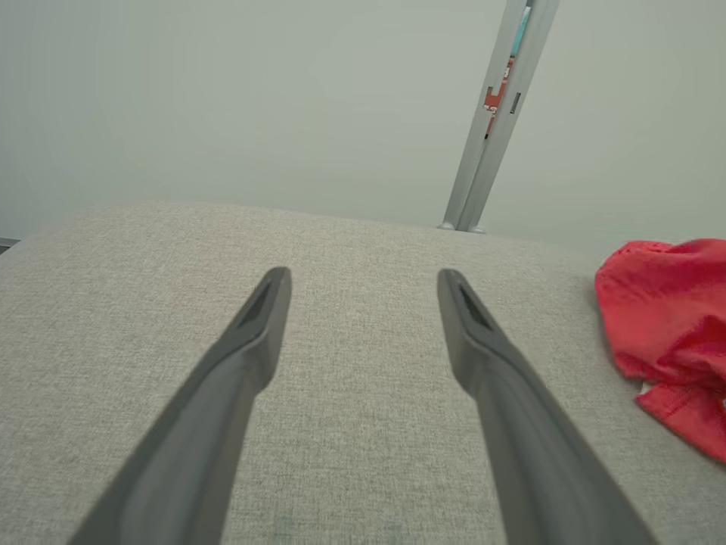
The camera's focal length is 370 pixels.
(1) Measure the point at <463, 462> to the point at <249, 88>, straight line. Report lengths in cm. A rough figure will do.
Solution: It's about 62 cm.
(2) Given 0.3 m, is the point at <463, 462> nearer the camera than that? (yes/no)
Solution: yes
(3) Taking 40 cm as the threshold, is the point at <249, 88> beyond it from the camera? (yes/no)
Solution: yes
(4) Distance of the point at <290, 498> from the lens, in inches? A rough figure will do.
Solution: Close to 7 in.
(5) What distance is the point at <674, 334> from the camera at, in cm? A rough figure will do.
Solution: About 24 cm.
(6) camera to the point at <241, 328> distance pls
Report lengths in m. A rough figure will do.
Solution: Close to 0.08 m.
